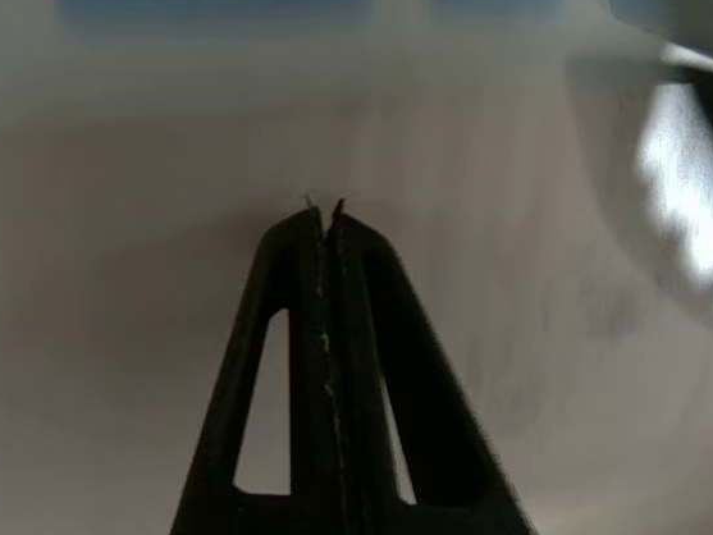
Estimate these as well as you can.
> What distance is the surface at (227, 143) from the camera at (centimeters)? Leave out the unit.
13.3
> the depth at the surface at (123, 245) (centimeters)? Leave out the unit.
13.4
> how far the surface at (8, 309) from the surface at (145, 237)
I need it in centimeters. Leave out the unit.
2.5
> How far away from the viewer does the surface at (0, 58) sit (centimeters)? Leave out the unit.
11.7
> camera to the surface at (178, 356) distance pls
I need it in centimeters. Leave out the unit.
14.5
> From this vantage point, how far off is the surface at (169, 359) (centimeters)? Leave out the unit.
14.4
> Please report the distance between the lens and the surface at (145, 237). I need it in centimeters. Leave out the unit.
13.5
